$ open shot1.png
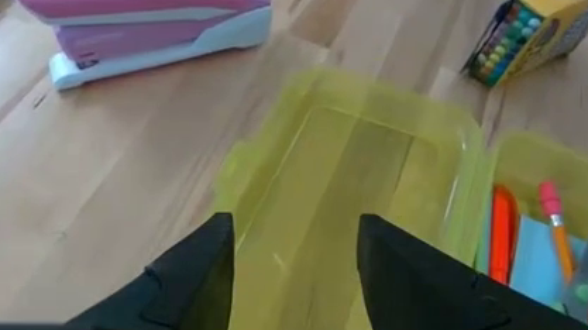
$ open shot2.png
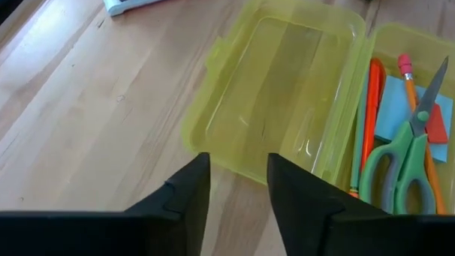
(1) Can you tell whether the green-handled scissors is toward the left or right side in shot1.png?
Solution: Right
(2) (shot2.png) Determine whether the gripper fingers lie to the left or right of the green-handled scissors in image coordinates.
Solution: Left
